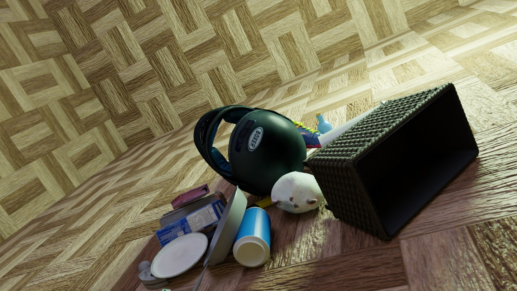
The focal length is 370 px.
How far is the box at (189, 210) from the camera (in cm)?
112.6
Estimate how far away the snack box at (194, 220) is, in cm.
104.9
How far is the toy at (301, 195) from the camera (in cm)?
94.5
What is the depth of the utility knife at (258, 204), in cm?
106.1
